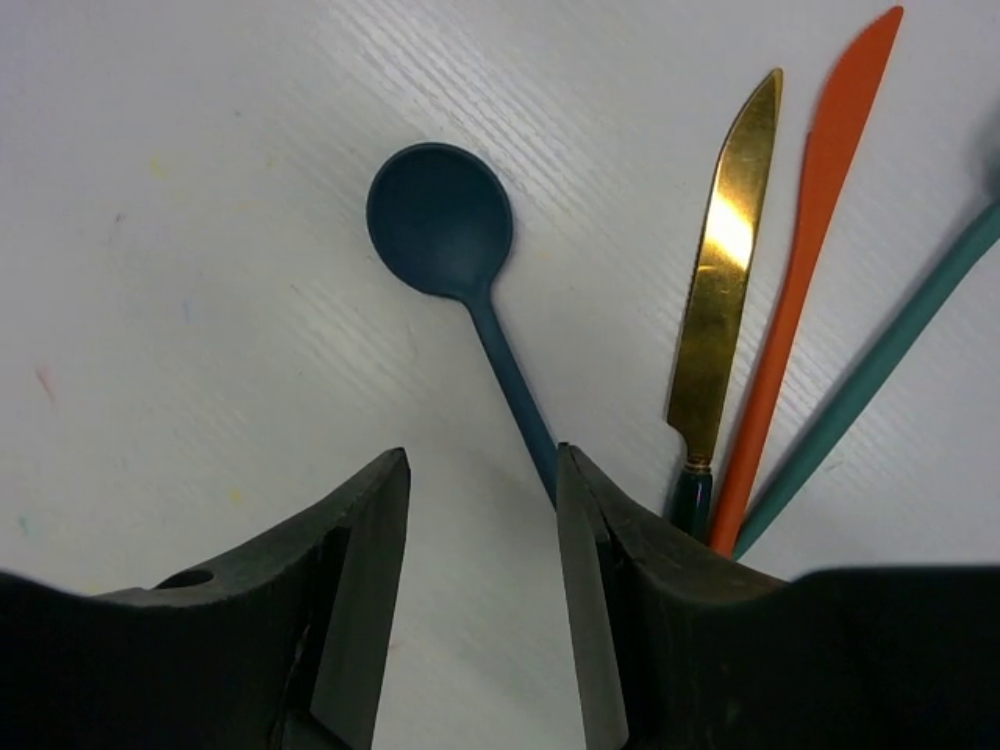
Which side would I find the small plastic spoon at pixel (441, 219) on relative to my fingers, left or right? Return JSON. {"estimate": "left"}
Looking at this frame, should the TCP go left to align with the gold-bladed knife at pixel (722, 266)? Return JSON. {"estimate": false}
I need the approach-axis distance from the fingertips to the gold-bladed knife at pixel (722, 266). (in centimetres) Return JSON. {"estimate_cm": 5.9}
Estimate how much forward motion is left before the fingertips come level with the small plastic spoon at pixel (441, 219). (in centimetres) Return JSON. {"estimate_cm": 6.8}
